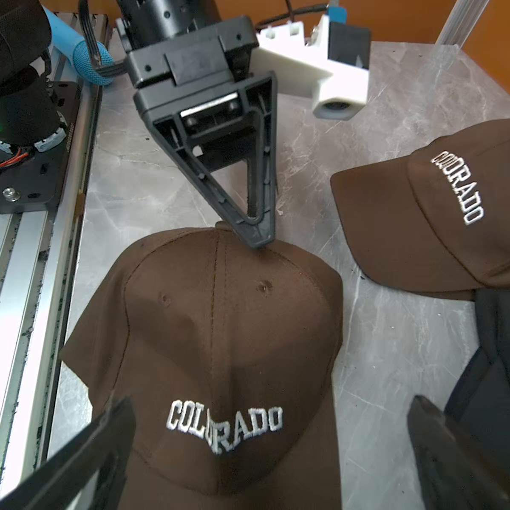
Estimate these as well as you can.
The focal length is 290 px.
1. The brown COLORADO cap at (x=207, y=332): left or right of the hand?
Hmm, left.
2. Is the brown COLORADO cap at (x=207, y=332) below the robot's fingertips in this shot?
No.
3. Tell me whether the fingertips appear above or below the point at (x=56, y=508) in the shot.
In the shot, the fingertips are above the point at (x=56, y=508).
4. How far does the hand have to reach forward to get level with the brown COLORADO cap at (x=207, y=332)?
Something like 0.056 metres.
